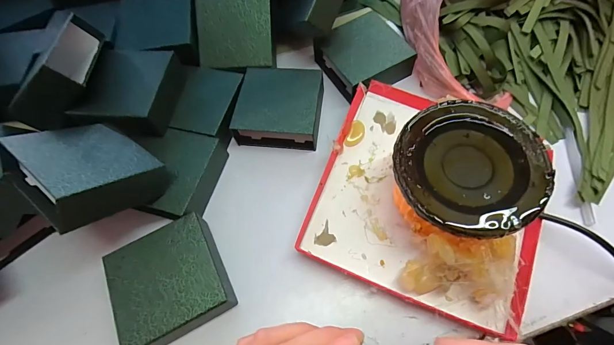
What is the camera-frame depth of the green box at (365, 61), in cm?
40.1
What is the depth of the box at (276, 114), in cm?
37.3
